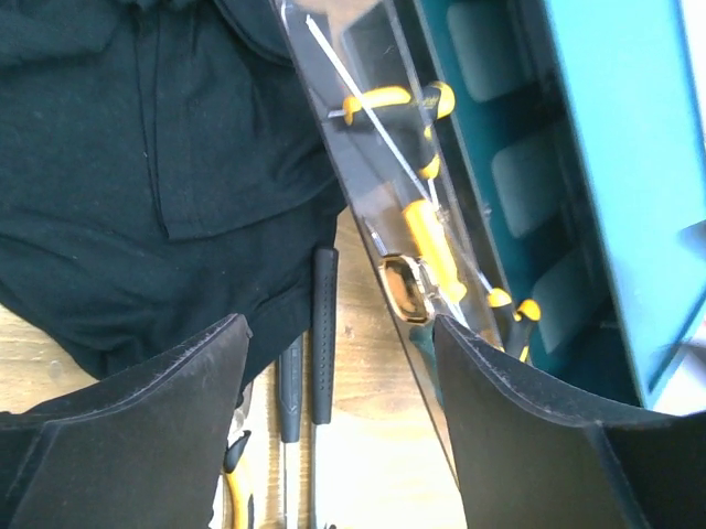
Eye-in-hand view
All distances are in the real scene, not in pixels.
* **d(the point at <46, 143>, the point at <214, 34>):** 108 mm.
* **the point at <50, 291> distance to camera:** 211 mm.
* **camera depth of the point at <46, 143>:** 213 mm.
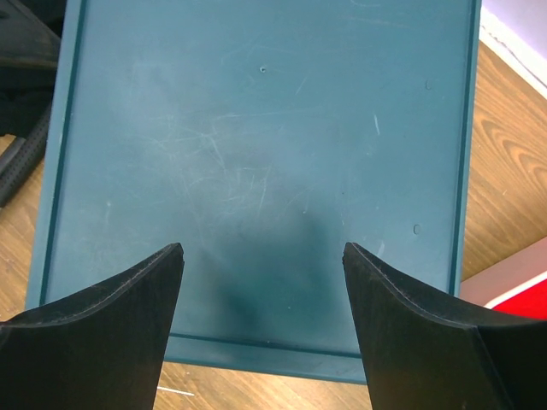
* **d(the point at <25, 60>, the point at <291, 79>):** 159 mm.
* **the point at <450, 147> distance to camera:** 184 mm.
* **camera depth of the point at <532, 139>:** 341 mm.
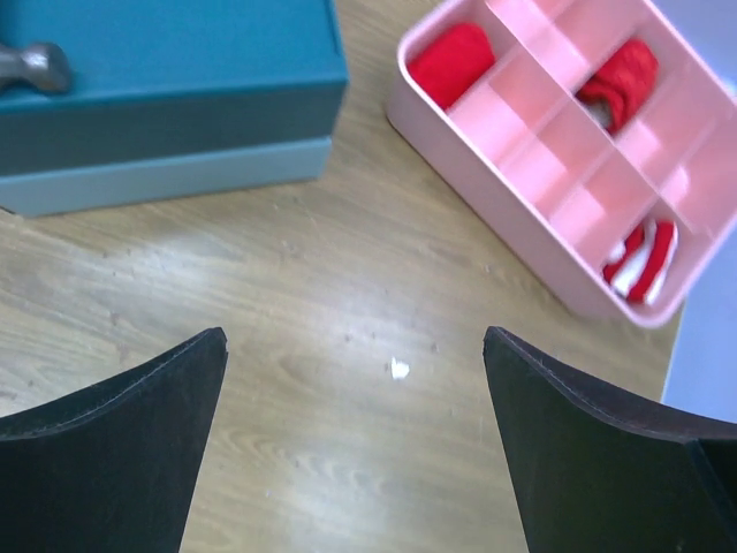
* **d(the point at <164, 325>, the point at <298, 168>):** 165 mm.
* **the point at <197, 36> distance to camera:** 232 mm.
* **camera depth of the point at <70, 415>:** 81 mm.
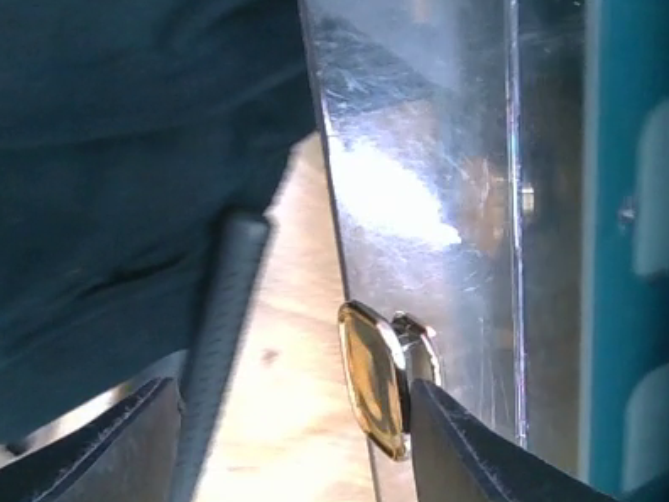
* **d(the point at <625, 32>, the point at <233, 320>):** 163 mm.
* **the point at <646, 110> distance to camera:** 227 mm.
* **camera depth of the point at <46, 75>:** 188 mm.
